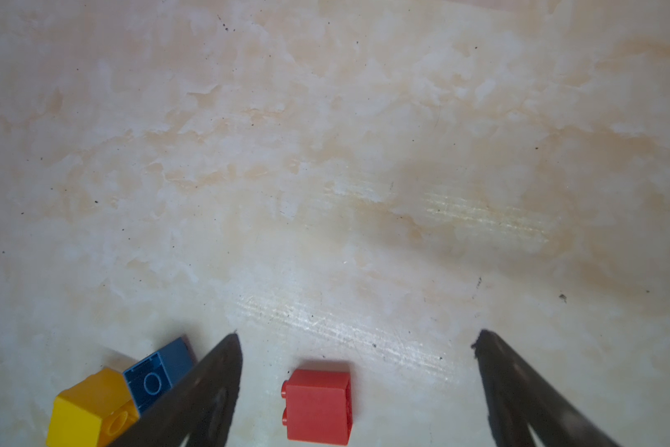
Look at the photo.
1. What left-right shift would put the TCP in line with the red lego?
Left 0.9 inches
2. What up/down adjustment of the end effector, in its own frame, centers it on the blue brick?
Down 3.8 inches
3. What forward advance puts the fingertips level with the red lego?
Approximately 1.3 inches
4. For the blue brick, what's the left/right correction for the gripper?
Left 5.2 inches
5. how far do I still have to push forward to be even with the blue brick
Approximately 2.0 inches
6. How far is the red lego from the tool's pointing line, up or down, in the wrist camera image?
Down 4.0 inches
